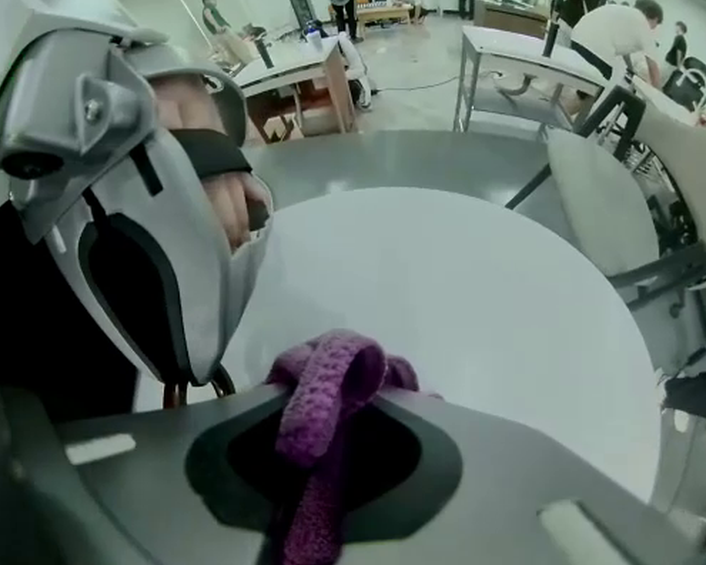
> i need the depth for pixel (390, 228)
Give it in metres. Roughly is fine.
Approximately 0.15 m.
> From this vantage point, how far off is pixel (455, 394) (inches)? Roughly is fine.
It's roughly 5 in from the lens.
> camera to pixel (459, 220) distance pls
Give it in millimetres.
It's about 145 mm away.
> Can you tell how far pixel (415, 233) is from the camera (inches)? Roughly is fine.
Around 6 in.
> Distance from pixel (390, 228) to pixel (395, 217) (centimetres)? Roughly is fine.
Looks like 1 cm.
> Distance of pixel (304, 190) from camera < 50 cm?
no
